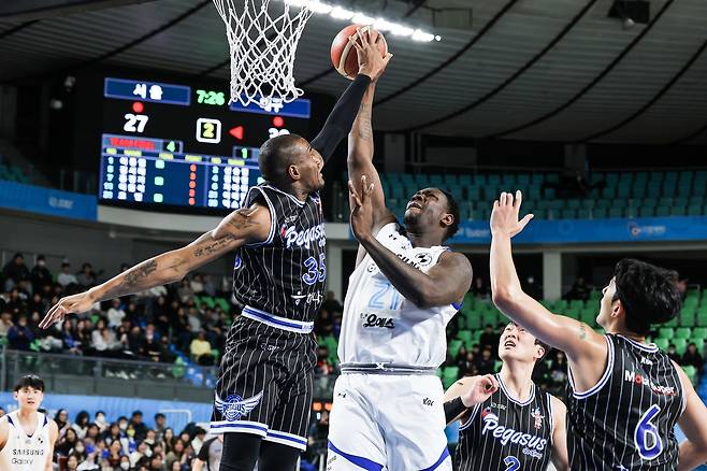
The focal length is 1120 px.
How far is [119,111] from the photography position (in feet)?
70.0

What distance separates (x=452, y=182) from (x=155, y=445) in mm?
16156

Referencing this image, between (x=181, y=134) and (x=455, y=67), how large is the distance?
8.32 metres

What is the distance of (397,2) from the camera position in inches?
950

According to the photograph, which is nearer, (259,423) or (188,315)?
(259,423)

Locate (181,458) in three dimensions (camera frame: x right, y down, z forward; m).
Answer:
(-2.59, 3.35, 16.88)

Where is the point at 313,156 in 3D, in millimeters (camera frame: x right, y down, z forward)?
(-215, -422, 6004)

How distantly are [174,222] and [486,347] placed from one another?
26.3 feet

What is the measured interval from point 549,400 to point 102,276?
21.8m

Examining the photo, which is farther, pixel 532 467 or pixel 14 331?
pixel 14 331

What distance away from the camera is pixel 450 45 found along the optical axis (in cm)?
2586

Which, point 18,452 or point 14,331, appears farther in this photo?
point 14,331

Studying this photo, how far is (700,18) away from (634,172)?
7.79m

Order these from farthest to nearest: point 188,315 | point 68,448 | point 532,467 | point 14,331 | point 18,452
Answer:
point 188,315 → point 14,331 → point 68,448 → point 18,452 → point 532,467

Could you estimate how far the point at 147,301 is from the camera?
2447 centimetres

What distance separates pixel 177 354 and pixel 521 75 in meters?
11.1

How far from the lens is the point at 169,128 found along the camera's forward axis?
2128cm

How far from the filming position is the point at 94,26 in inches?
926

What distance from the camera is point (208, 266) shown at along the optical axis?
103 feet

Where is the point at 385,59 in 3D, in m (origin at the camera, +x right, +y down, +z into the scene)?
(0.20, -1.10, 7.06)

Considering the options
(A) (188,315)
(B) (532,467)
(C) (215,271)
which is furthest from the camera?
(C) (215,271)

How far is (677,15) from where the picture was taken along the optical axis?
24.8 m

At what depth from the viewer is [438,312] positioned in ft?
19.7
